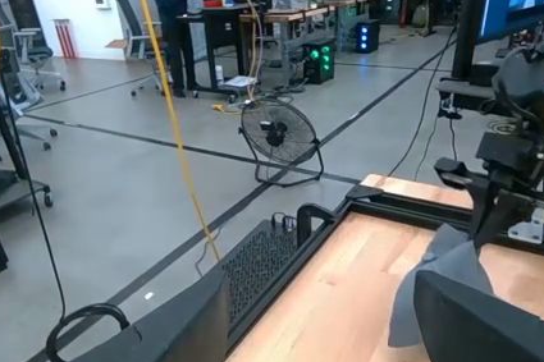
Check: the grey cloth at pixel (449, 257) lies to the left of the end effector?
1) Yes
2) No
Answer: 2
What is the depth gap between the gripper fingertips and the grey cloth at pixel (449, 257), along the approach direction only?
1) 0.359m
2) 0.719m
Answer: 1
